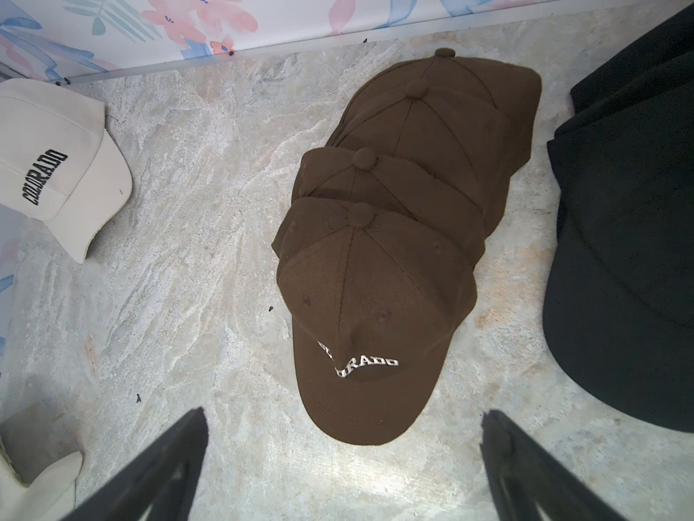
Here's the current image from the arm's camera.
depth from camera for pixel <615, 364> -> Maybe 238 mm.
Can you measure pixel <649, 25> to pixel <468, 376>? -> It comes to 350 mm.
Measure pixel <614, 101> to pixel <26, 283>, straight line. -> 782 mm
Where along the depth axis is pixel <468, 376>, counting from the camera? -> That's 288 mm.
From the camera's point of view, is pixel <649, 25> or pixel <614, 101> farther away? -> pixel <649, 25>
